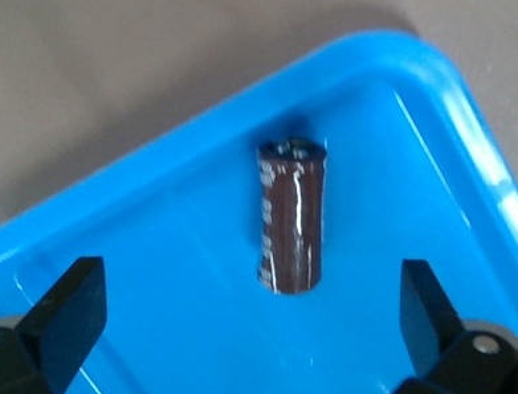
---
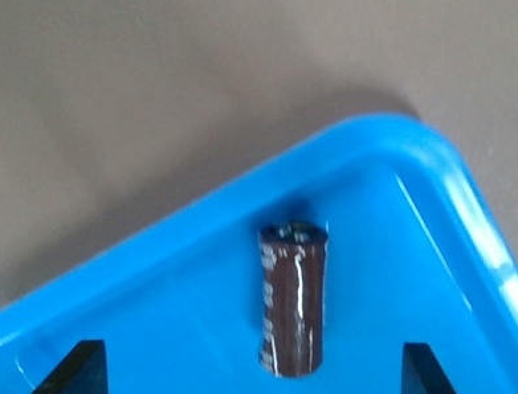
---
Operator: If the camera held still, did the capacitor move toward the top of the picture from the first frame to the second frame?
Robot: No.
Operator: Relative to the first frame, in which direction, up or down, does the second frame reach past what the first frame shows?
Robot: Up.
